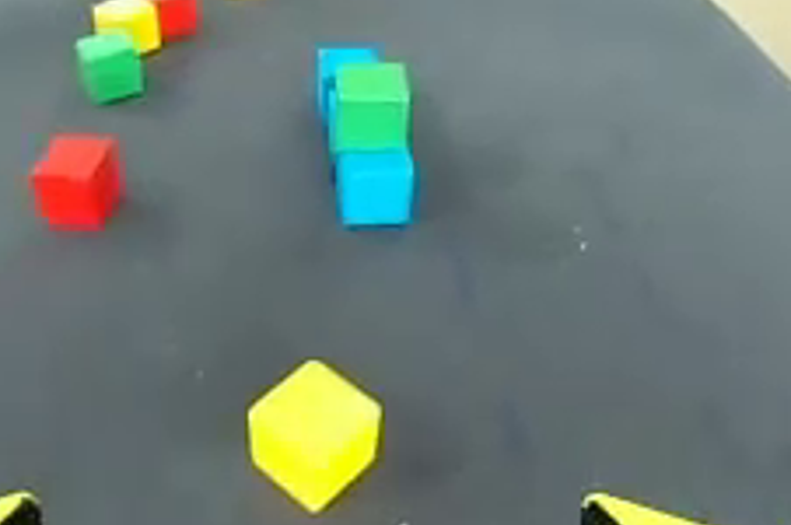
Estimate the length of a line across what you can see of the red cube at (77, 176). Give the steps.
True span ~ 4.3 cm
Edges: (77, 134), (77, 229)
Apparent span = 229 - 134 = 95 px
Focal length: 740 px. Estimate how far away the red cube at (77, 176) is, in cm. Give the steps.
Depth = focal length * true span / apparent span = 740 * 4.3 / 95 = 33.5 cm
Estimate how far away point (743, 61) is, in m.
0.468
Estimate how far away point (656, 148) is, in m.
0.382
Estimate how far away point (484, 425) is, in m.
0.255
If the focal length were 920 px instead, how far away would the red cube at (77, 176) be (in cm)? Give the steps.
Depth = focal length * true span / apparent span = 920 * 4.3 / 95 = 41.6 cm
